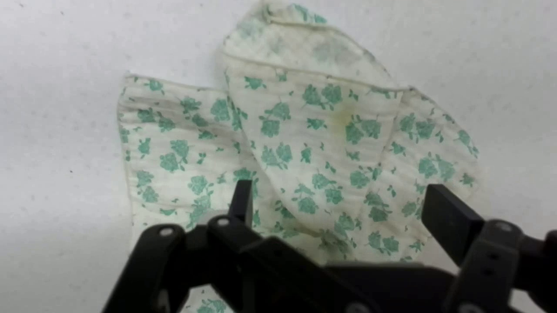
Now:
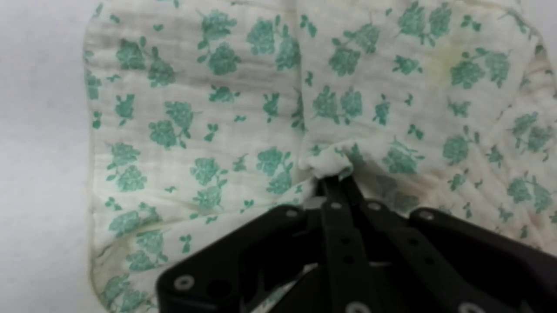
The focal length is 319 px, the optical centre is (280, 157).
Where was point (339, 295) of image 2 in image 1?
on the gripper
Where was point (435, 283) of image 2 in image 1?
on the gripper
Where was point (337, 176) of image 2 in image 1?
moved
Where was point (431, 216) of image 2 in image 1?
on the gripper
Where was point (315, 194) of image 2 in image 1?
moved
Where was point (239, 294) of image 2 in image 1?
on the gripper
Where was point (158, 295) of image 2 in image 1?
on the gripper
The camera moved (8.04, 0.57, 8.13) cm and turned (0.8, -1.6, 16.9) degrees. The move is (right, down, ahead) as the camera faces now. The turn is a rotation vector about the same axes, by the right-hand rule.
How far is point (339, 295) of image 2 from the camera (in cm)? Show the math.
Match in image 1: it moves with the camera, so can't triangulate
Depth ≈ 7.3 cm
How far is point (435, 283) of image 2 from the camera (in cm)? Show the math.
Match in image 1: it moves with the camera, so can't triangulate
Depth ≈ 7.8 cm
